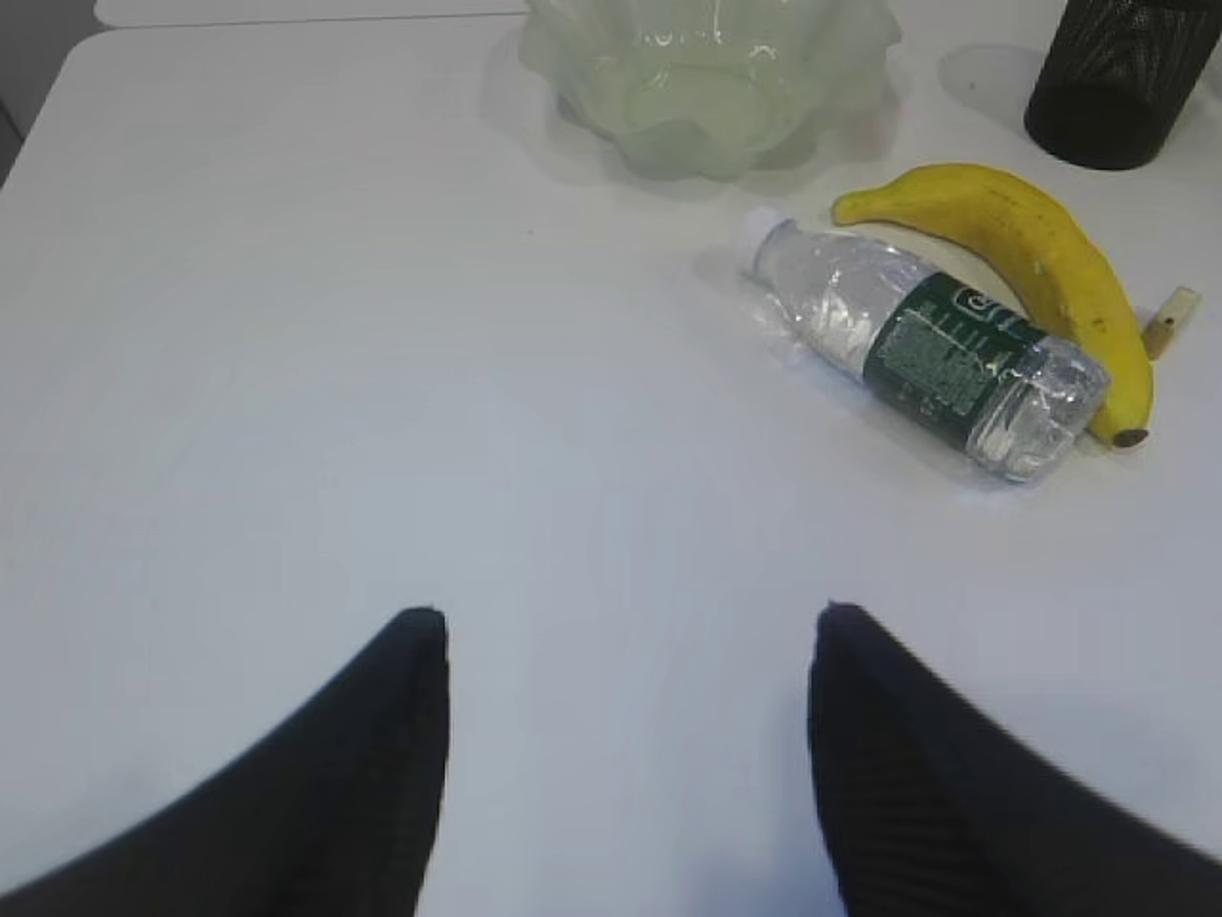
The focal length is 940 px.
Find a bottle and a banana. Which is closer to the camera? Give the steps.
Bottle: at (1007, 390), depth ≈ 37.7 cm
Banana: at (982, 209), depth ≈ 47.7 cm
Depths: 37.7 < 47.7
Answer: bottle
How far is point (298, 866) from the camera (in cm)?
6.9
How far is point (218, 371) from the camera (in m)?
0.45
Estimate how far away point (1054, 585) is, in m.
0.38
